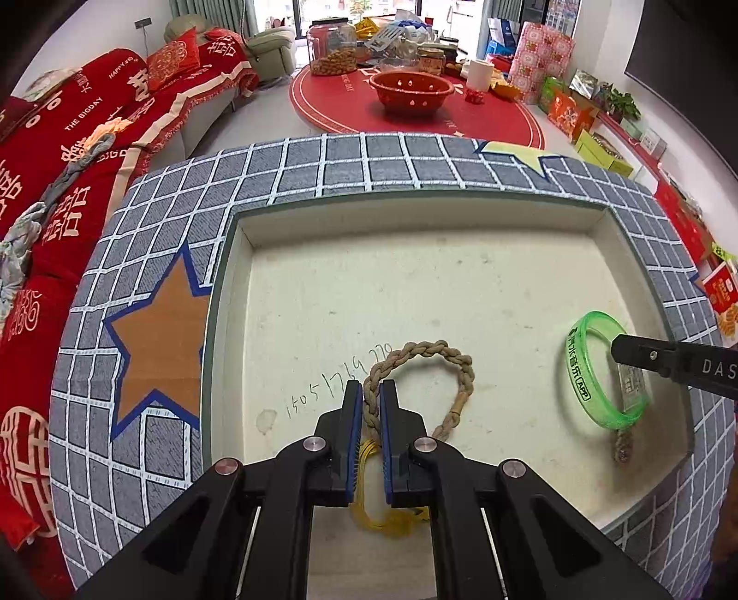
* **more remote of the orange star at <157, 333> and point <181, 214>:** point <181, 214>
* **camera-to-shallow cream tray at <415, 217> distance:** 0.174 m
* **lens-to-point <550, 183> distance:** 0.225 m
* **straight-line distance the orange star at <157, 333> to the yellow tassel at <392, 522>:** 0.186 m
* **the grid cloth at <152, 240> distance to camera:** 0.194 m
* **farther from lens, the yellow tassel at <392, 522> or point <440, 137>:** point <440, 137>
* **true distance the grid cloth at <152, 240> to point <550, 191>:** 0.376 m
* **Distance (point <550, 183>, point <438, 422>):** 0.257 m
